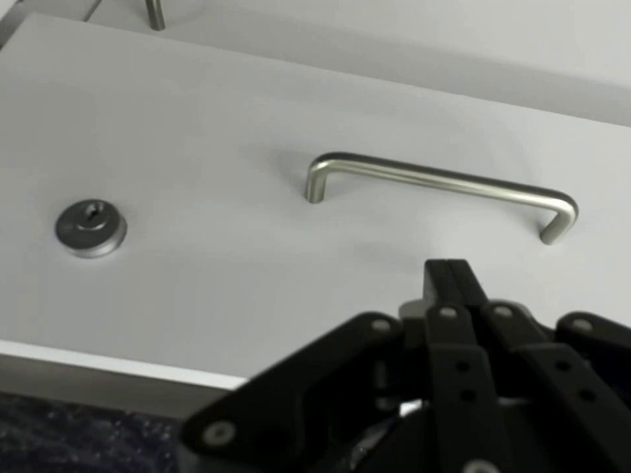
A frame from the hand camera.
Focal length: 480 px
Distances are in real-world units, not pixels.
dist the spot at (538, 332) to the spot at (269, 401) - 2.6 in
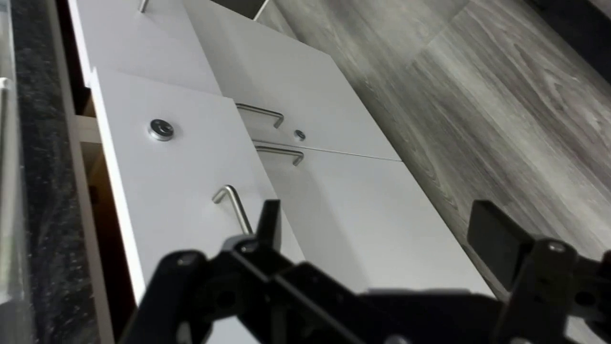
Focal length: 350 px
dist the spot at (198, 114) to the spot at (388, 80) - 28.8 in
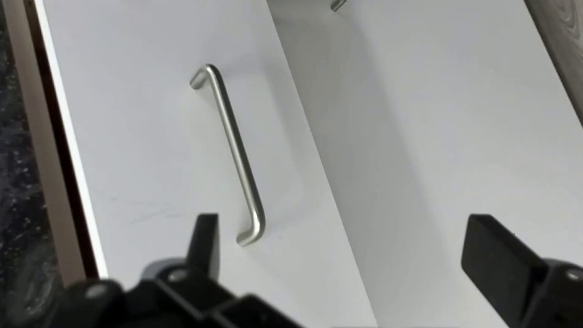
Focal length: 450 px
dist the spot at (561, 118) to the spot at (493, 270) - 25.5 in
